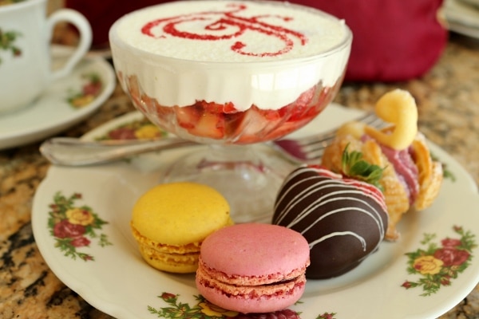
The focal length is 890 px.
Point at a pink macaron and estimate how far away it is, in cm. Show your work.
Pixel: (253, 267)
Edge pixels: (196, 273), (309, 262)
Size in pixels = sqrt((309 - 196)**2 + (273 - 262)**2) = 114 px
True size ~ 4.2 cm
Depth = focal length * true size / size in pixels = 890 * 4.2 / 114 = 32.8 cm
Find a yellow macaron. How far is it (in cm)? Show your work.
Pixel: (177, 223)
Edge pixels: (141, 254), (216, 191)
Size in pixels = sqrt((216 - 141)**2 + (254 - 191)**2) = 98 px
True size ~ 4.0 cm
Depth = focal length * true size / size in pixels = 890 * 4.0 / 98 = 36.3 cm
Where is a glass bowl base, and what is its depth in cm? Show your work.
Pixel: (235, 178)
Edge pixels: (176, 160), (279, 189)
Size in pixels = sqrt((279 - 176)**2 + (189 - 160)**2) = 107 px
True size ~ 5.4 cm
Depth = focal length * true size / size in pixels = 890 * 5.4 / 107 = 44.9 cm
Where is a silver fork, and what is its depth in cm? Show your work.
Pixel: (136, 147)
Edge pixels: (42, 151), (380, 125)
Size in pixels = sqrt((380 - 42)**2 + (151 - 125)**2) = 339 px
True size ~ 17.2 cm
Depth = focal length * true size / size in pixels = 890 * 17.2 / 339 = 45.2 cm
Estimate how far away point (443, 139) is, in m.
0.50
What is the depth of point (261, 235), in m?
0.34
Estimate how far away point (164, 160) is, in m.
0.47
